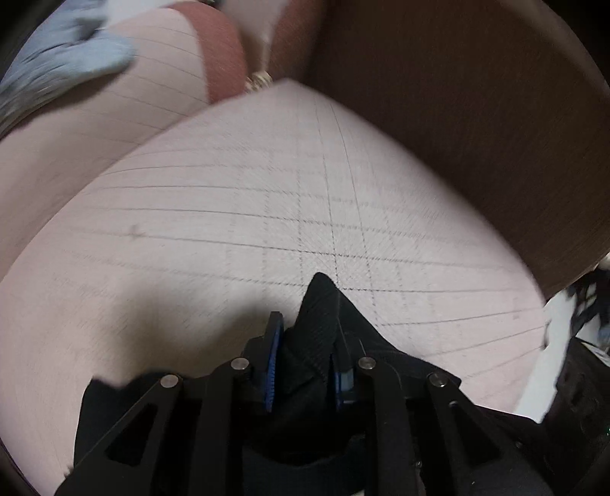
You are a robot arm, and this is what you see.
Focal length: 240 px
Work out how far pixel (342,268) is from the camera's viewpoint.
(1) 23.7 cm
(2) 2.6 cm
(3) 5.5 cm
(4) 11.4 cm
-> 1
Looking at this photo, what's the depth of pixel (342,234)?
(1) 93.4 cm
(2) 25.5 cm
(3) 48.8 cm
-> 2
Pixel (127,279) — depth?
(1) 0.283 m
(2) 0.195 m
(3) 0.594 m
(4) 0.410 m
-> 2
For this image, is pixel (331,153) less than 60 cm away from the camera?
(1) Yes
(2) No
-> 1
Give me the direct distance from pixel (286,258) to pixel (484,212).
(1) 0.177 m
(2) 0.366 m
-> 2
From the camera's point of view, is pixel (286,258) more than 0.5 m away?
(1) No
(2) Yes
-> 1
